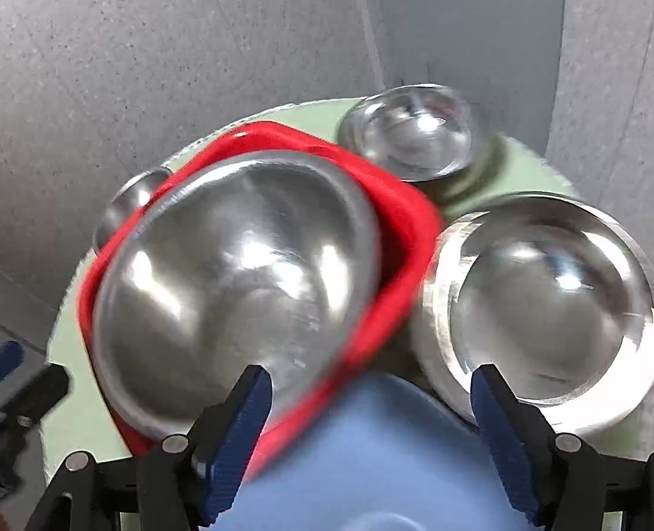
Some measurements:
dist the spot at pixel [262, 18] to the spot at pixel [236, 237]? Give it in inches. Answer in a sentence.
A straight line from the spot at pixel [262, 18] to the spot at pixel [236, 237] would be 54.2in long.
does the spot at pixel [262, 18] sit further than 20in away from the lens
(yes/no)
Yes.
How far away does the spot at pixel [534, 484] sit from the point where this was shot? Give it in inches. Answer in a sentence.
Seen from the camera, the spot at pixel [534, 484] lies at a depth of 2.2in.
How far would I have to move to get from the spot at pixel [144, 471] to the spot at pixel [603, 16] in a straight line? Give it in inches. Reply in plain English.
Straight-line distance, the spot at pixel [144, 471] to the spot at pixel [603, 16]: 41.3in.
